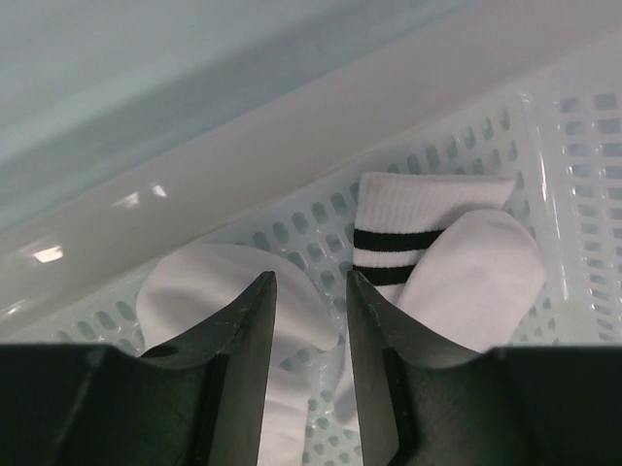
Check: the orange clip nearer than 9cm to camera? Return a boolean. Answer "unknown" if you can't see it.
unknown
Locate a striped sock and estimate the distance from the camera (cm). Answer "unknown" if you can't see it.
(429, 241), 17.6cm
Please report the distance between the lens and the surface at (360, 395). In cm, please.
11.3
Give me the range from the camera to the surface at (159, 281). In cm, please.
14.7
